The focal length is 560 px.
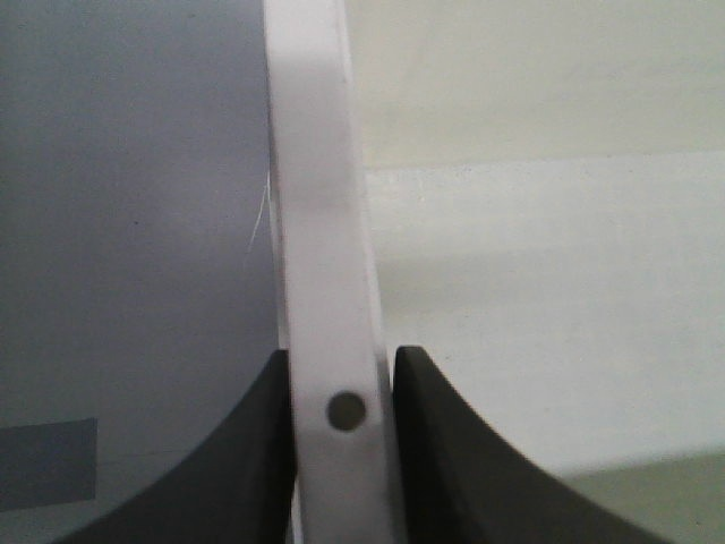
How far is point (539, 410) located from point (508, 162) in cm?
14.9

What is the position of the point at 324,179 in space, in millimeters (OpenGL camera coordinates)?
(-5, 12, -102)

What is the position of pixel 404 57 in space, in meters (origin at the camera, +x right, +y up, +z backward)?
(0.020, 0.068, -0.201)

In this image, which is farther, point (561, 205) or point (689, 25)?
point (561, 205)

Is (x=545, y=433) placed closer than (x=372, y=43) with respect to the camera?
No

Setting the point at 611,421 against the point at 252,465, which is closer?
the point at 252,465

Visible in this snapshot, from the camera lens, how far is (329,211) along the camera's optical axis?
10.0 cm

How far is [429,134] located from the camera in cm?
29.2

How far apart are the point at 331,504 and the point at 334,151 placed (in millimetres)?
59

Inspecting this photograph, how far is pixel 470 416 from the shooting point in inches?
3.48

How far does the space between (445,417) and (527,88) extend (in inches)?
7.79

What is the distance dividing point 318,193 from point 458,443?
0.048m

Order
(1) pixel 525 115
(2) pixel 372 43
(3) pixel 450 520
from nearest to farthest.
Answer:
(3) pixel 450 520 → (2) pixel 372 43 → (1) pixel 525 115

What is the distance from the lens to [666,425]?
1.088ft

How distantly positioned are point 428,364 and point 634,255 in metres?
0.282

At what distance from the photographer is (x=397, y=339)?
0.325m

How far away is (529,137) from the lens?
0.313 meters

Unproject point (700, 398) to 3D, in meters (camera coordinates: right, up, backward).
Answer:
(0.214, -0.092, -0.344)

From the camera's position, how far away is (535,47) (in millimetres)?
208

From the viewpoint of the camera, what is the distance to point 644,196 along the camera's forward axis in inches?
14.17

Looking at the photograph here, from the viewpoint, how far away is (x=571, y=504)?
0.216 feet

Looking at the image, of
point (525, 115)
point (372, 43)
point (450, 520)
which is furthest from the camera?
point (525, 115)

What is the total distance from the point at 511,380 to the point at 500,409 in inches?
0.73
